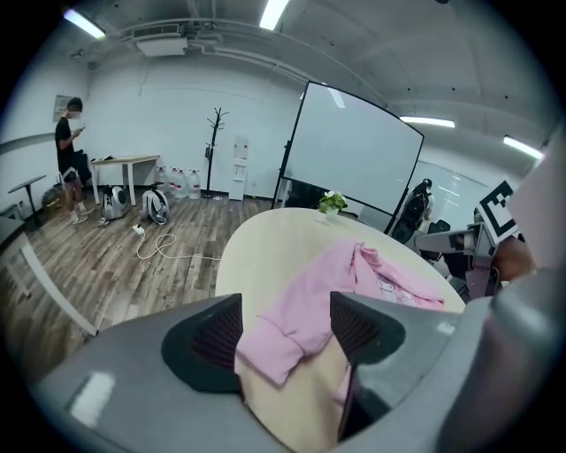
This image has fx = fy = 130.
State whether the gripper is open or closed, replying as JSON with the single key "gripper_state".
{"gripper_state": "open"}
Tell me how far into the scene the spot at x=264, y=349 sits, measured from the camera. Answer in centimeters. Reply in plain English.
The camera is separated from the spot at x=264, y=349 by 12.7 cm.
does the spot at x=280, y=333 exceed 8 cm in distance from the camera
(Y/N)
Y.
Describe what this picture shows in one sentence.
A gripper reaches toward a pink garment on a light round-edged table in a room with a wood-look floor, a large whiteboard-like screen, a potted plant and a person standing at the left.
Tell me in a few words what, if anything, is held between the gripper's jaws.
Nothing appears to be gripped.
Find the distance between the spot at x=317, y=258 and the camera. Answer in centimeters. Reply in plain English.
The spot at x=317, y=258 appears at a camera distance of 31.5 cm.
